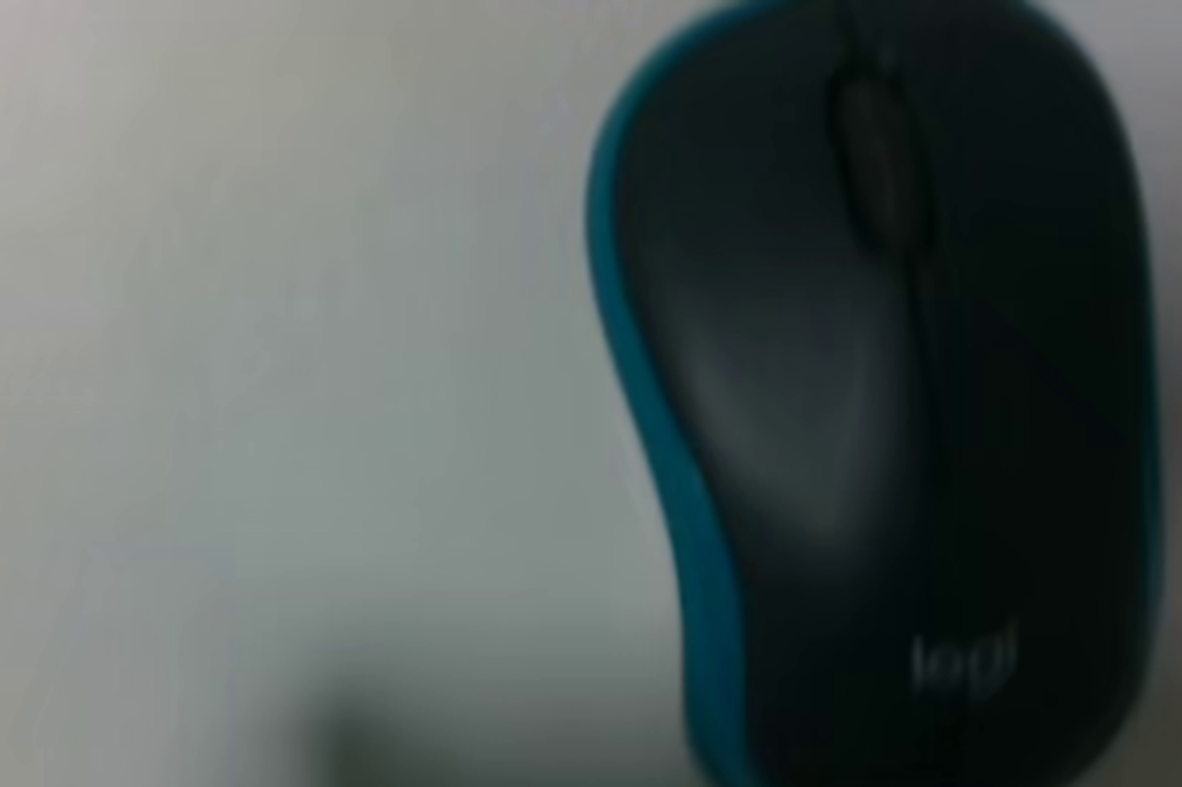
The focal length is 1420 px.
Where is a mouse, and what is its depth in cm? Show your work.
Position in the image: (888, 398)
Opposite edges: (646, 456), (1154, 355)
Size in pixels = sqrt((1154 - 646)^2 + (456 - 355)^2) = 518 px
True size: about 5.4 cm
Distance = focal length * true size / size in pixels = 1420 * 5.4 / 518 = 14.8 cm
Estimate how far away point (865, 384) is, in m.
0.146
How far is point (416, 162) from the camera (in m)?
0.174
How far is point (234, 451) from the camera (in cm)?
18.2
